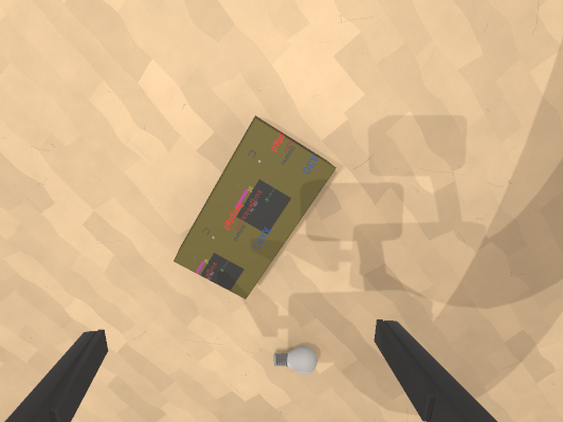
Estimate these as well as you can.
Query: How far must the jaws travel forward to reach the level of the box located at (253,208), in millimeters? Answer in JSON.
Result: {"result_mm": 137}
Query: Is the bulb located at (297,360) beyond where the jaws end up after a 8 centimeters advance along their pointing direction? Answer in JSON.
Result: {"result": true}
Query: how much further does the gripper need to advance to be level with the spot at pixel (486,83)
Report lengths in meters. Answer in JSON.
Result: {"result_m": 0.160}
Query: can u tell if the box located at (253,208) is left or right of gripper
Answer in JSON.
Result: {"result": "right"}
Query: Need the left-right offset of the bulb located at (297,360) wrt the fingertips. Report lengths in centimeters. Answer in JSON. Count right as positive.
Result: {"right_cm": 5.2}
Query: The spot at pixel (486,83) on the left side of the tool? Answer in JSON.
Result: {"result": false}
